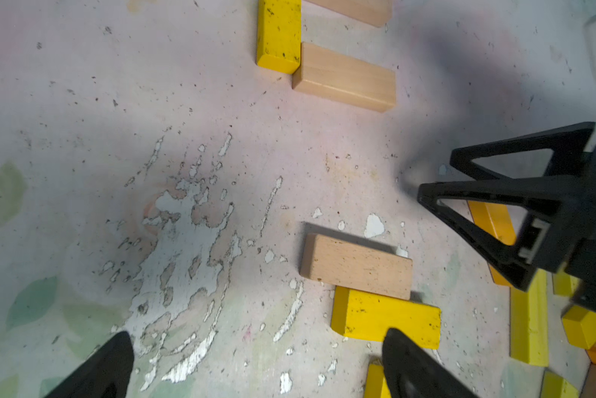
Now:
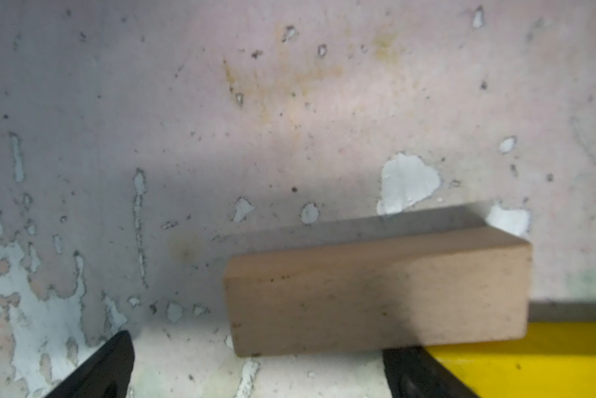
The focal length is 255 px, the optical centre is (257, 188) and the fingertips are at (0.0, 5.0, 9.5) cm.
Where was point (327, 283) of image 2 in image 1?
[353, 251]
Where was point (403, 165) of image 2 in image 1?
[374, 218]
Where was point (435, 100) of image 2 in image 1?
[385, 199]
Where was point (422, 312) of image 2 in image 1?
[381, 276]
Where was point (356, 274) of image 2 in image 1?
[363, 251]
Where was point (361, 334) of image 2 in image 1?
[361, 280]
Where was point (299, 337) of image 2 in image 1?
[339, 274]
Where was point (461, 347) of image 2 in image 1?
[392, 299]
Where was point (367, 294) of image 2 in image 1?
[365, 261]
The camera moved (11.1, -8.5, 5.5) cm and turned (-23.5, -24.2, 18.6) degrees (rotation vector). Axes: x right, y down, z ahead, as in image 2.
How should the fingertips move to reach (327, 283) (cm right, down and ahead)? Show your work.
In image 1: (353, 251)
Lens distortion: small
Without the rotation = (353, 251) rotated by (23.5, 24.2, -18.6) degrees = (515, 80)
Parallax in y = 80 - 283 = -203 px
Pixels from centre = 80 - 188 = -108 px
Depth = (focal length × move down - pixels from centre × move ahead) / parallax = (255 × (-8.5) - (-108) × 5.5) / (-203) = (-2167.5 - (-594)) / (-203) = -1573.5 / (-203) = 7.8 cm
Right of the camera ≈ 2.1 cm
Down from the camera ≈ 2.7 cm
Offset = (right, down, depth) - fingertips = (2.1, 2.7, 7.8) - (0.0, 5.0, 9.5) = (2.1, -2.3, -1.7) cm
Between the fingers? no
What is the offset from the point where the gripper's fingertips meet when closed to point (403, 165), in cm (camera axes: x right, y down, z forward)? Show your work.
In image 1: (374, 218)
Lens distortion: small
Without the rotation = (374, 218) rotated by (23.5, 24.2, -18.6) degrees = (553, 17)
Parallax in x = 553 - 403 = 150 px
Pixels from centre = 553 - 257 = 296 px
Depth = (focal length × move right - pixels from centre × move ahead) / parallax = (255 × 11.1 - 296 × 5.5) / 150 = (2830.5 - 1628) / 150 = 1202.5 / 150 = 8.0 cm
Right of the camera = (x - centre x) × depth / focal length = (403 - 257) × 8.0 / 255 = 4.6 cm
Down from the camera = (y - centre y) × depth / focal length = (165 - 188) × 8.0 / 255 = -0.7 cm
Offset = (right, down, depth) - fingertips = (4.6, -0.7, 8.0) - (0.0, 5.0, 9.5) = (4.6, -5.7, -1.5) cm
Between the fingers? no
